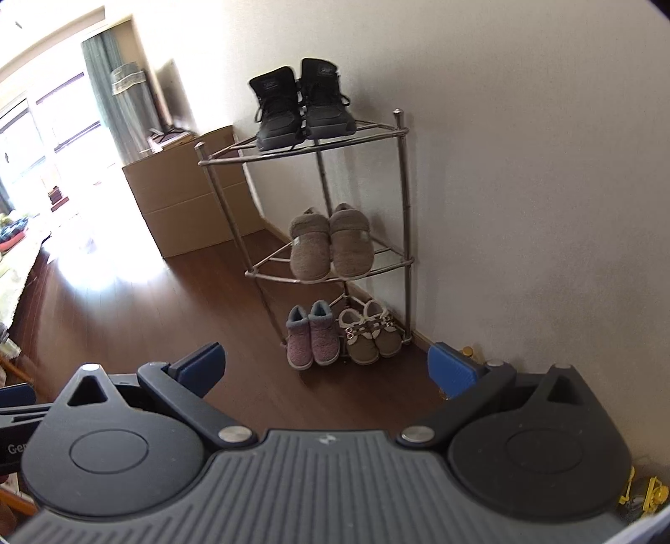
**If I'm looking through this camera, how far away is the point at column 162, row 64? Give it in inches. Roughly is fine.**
91 inches

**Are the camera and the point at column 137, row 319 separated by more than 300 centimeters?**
no

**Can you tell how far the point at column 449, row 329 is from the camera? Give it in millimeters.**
945 millimeters

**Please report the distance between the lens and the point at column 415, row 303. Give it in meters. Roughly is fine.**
1.05 meters

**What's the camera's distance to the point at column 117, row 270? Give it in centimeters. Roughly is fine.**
208 centimeters

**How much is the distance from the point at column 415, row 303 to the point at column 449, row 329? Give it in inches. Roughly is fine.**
6 inches

